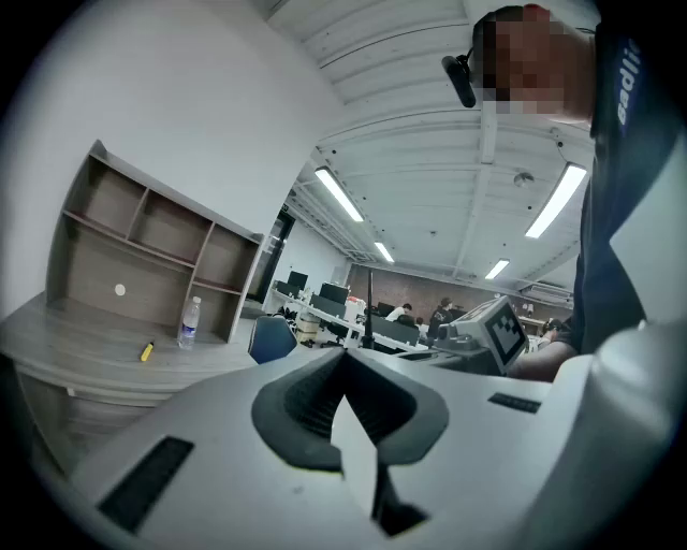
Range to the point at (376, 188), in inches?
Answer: 91 inches.
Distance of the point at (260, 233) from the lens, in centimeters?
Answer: About 79 centimeters from the camera.
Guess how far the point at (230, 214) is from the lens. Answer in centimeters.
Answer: About 69 centimeters from the camera.
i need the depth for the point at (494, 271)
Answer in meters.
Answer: 2.47 meters from the camera.
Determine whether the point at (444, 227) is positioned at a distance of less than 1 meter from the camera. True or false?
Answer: False
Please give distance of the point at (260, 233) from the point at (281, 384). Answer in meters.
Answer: About 0.87 meters.
